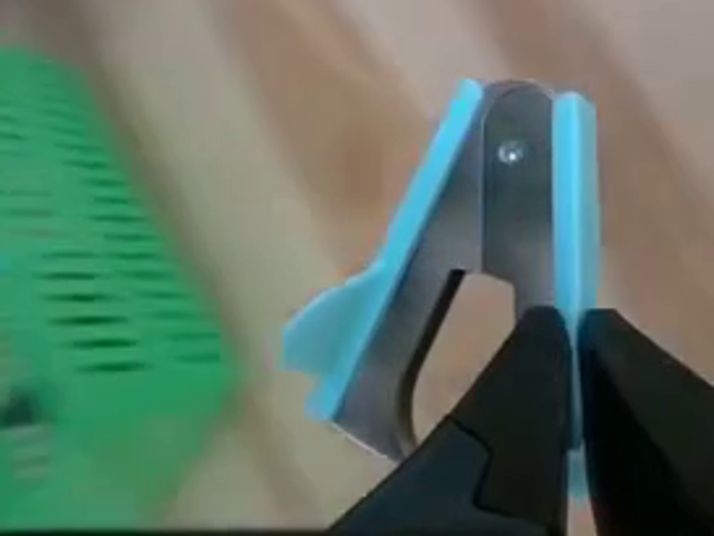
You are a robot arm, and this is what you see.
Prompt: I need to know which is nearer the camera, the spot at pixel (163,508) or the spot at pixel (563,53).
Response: spot at pixel (563,53)

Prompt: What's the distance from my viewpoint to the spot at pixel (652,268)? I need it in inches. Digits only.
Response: 5.9

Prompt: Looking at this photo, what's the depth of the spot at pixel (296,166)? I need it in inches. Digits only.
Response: 8.5

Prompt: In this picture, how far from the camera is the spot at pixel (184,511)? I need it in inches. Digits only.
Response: 10.3

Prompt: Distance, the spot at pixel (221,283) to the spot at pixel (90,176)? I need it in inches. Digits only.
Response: 2.0

